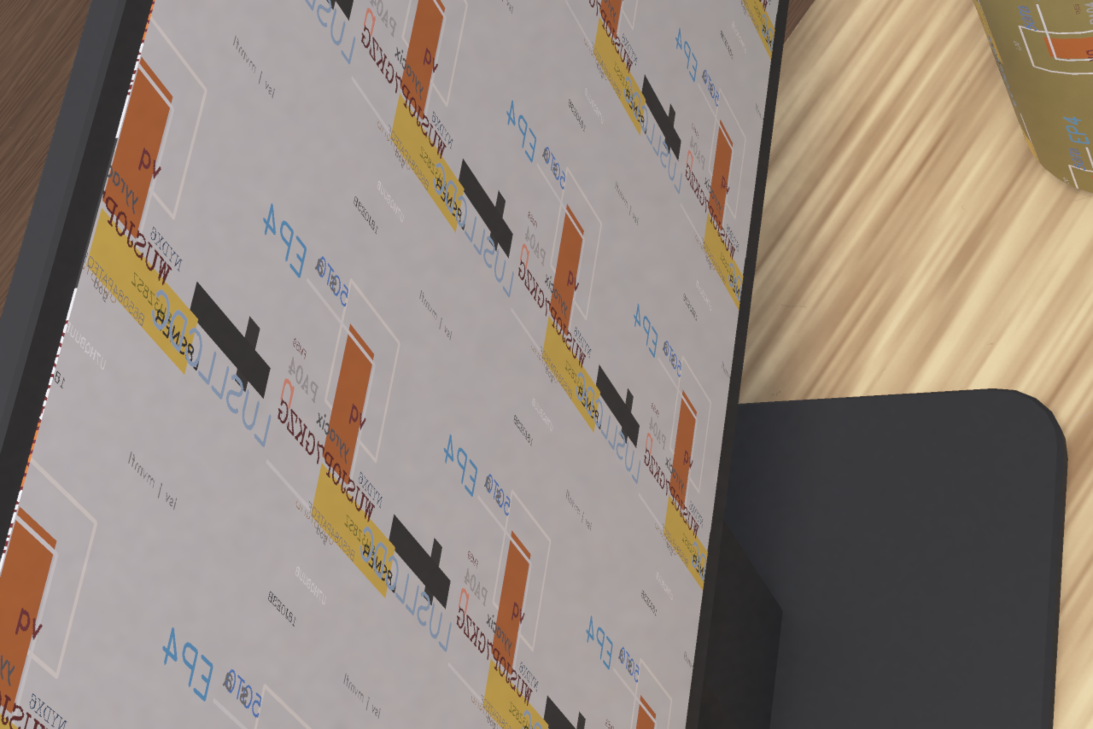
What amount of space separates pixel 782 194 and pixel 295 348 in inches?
18.24

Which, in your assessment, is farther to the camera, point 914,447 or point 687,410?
point 914,447

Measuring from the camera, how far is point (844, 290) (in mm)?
978

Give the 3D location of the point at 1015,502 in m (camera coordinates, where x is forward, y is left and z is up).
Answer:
(0.897, -0.154, -0.045)

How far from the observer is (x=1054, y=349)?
3.064 feet

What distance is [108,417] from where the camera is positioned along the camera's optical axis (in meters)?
0.502

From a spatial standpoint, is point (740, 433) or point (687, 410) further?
point (740, 433)

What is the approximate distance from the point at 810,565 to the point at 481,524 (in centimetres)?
27.7

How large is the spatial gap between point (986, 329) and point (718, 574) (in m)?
0.160

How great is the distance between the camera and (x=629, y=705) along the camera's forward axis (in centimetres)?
74.2

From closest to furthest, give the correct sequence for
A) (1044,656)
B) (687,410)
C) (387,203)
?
(387,203) < (687,410) < (1044,656)

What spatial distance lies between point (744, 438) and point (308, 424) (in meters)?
0.391

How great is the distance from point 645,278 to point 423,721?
195 millimetres

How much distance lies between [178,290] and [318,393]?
6.1 cm

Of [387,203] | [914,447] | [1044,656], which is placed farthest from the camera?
[914,447]

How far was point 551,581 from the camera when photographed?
69.5cm

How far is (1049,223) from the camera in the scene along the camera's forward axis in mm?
961

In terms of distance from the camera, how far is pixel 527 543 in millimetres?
682

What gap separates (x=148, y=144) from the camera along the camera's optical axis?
1.712 ft

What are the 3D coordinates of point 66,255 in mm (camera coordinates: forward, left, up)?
(493, 87, 20)

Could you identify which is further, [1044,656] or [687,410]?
[1044,656]

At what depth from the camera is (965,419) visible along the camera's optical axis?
3.019 ft

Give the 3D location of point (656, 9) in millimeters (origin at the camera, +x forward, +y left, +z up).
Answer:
(797, -32, 103)
